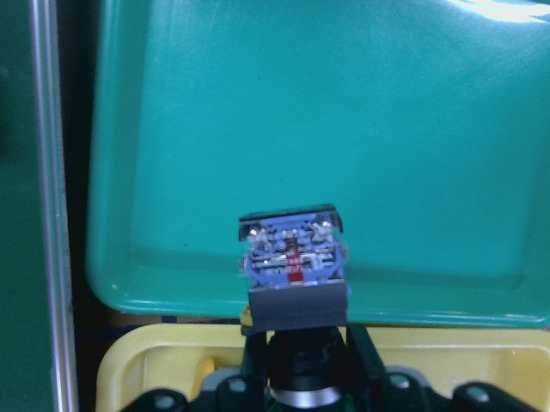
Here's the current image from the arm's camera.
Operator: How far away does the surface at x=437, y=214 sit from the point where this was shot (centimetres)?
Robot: about 28.5 centimetres
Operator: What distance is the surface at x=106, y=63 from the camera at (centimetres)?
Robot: about 20.9 centimetres
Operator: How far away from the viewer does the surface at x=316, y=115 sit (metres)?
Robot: about 0.259 metres
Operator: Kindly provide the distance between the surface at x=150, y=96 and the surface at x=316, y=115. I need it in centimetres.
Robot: about 10.3 centimetres
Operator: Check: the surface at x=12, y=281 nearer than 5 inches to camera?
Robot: no
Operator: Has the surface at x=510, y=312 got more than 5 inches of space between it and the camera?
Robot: yes
